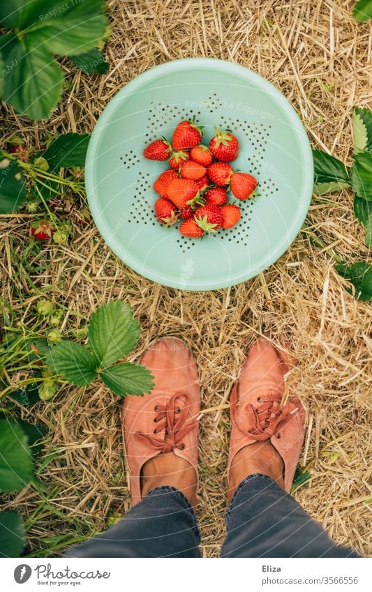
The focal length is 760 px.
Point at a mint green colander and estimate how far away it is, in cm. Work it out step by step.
Pixel: (257, 158)
Edges: (167, 284), (228, 62)
Span in the image = √((228 - 167)² + (284 - 62)²) = 230 px
True span ≈ 28.2 cm
Depth = focal length · true span / span in the image = 760 · 28.2 / 230 = 93.2 cm
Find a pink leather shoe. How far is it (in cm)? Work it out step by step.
Pixel: (163, 410)
Edges: (139, 501), (180, 340)
Span in the image = √((180 - 139)² + (501 - 340)²) = 166 px
True span ≈ 21.2 cm
Depth = focal length · true span / span in the image = 760 · 21.2 / 166 = 97.1 cm
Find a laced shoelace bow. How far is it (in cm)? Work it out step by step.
Pixel: (267, 417)
Edges: (244, 433), (287, 403)
Span in the image = √((287 - 244)² + (433 - 403)²) = 52 px
True span ≈ 6.7 cm
Depth = focal length · true span / span in the image = 760 · 6.7 / 52 = 97.9 cm
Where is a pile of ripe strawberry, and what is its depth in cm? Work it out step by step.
Pixel: (199, 180)
Edges: (185, 122), (210, 232)
Span in the image = √((210 - 185)² + (232 - 122)²) = 113 px
True span ≈ 13.6 cm
Depth = focal length · true span / span in the image = 760 · 13.6 / 113 = 91.5 cm
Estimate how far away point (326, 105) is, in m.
0.956
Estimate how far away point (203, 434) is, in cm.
99.0
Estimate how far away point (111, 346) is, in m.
0.868
